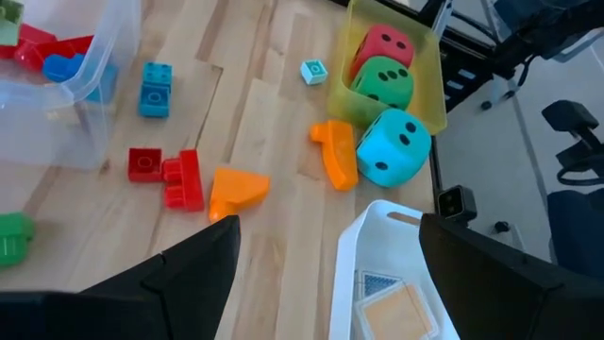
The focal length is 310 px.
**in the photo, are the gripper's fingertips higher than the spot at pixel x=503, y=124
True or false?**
False

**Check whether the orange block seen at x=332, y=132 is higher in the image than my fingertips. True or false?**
True

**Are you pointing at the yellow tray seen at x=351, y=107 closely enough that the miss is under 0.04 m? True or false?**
False

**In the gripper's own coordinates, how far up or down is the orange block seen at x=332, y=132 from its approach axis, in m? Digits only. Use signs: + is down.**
0.038

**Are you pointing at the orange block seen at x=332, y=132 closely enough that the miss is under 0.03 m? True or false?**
False

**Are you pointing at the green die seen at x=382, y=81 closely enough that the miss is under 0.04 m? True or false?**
False

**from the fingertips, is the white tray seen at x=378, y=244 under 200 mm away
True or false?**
False

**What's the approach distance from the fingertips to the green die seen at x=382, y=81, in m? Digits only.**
0.360

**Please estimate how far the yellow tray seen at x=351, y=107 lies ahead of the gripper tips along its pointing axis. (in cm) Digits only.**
36.3

